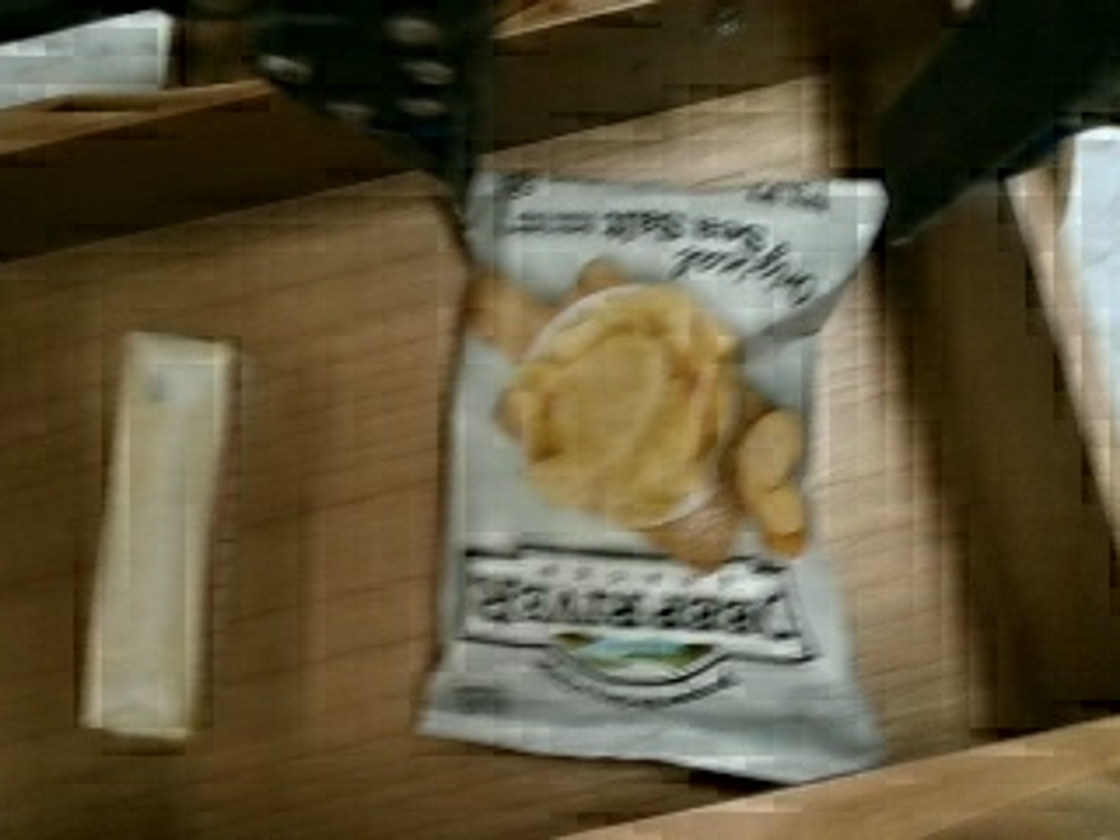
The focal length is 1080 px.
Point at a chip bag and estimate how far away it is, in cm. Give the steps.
Position in the image: (645, 628)
Opposite edges: (650, 758), (662, 192)
Size in the image = sqrt((662 - 650)^2 + (758 - 192)^2) = 566 px
Physical size ≈ 16.4 cm
Depth = focal length * physical size / size in the image = 1080 * 16.4 / 566 = 31.3 cm
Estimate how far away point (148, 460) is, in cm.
32.1
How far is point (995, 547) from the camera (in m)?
0.330
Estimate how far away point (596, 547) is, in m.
0.305
